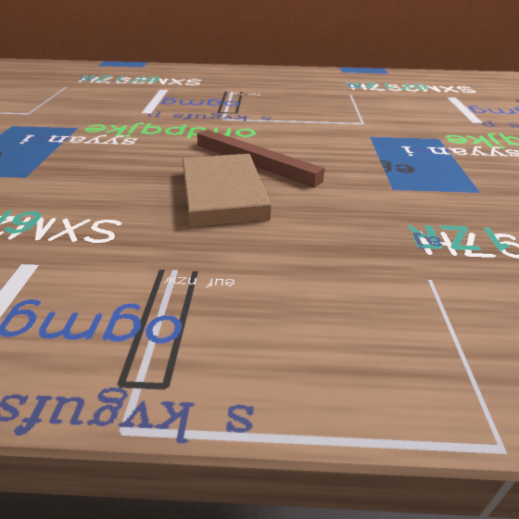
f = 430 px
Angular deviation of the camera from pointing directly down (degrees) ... 53
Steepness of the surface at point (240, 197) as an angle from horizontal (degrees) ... 0
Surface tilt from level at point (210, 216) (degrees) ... 90
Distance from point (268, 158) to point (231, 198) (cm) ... 6.5
